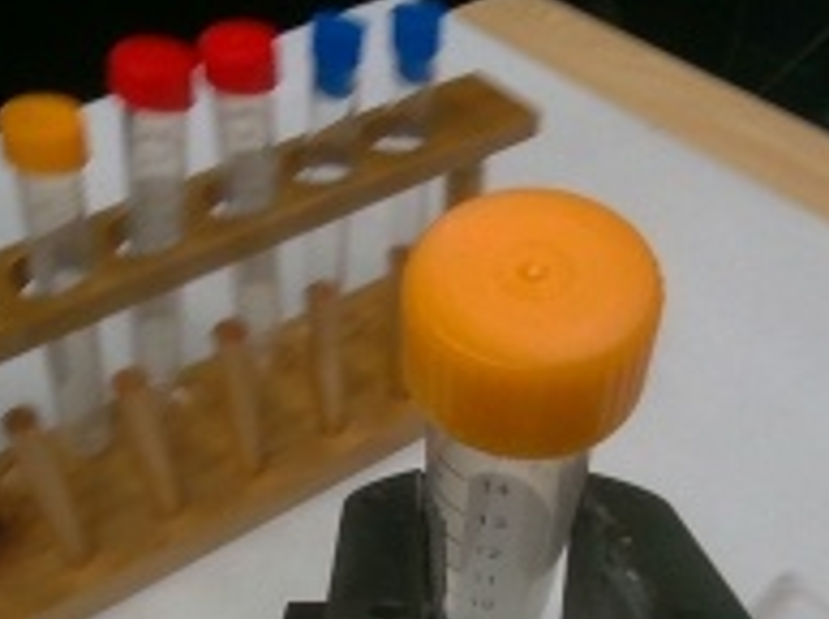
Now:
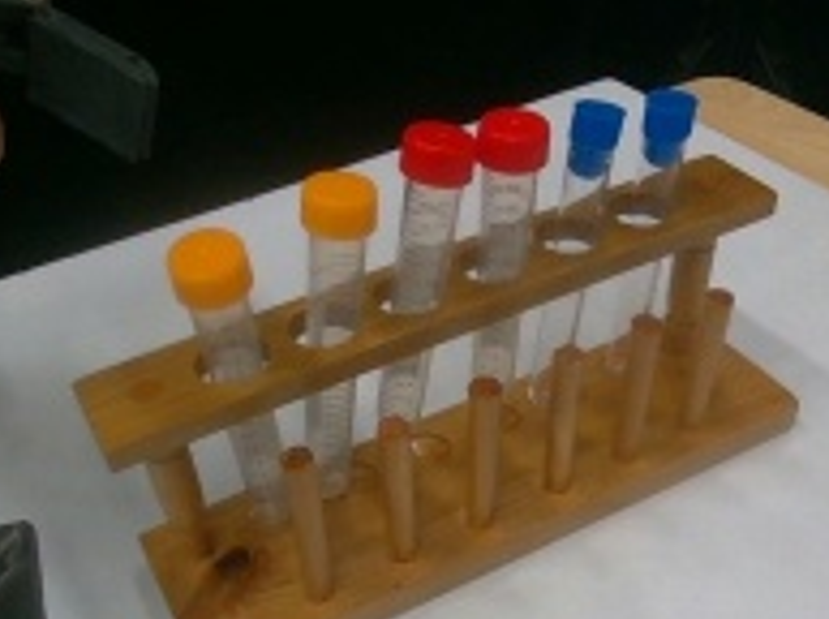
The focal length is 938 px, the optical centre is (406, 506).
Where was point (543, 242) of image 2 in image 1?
[296, 171]
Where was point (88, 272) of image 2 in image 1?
out of view
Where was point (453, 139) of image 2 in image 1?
[167, 58]
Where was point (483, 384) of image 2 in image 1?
[227, 328]
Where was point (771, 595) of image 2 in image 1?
hidden
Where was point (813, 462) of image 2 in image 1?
hidden
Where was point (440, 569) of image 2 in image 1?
[209, 523]
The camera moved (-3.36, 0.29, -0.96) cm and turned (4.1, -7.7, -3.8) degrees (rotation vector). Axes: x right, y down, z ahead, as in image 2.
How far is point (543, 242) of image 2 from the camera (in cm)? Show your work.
Same point in image 1: (296, 171)
Lens distortion: small
Corrected for the turn = (296, 171) rotated by (-4.1, 7.7, 3.8) degrees = (443, 244)
Shift in x = 443 - 543 = -100 px
Pixels from centre = 443 - 406 = 37 px
Depth = (focal length · move right - pixels from centre · move ahead) / shift = (938 · (-3.36) - 37 · (-0.96)) / (-100) = (-3151.68 - (-35.52)) / (-100) = -3116.16 / (-100) = 31.2 cm
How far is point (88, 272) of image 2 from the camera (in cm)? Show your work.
Same point in image 1: out of view, so can't triangulate
Depth by eye ≈ 46.7 cm
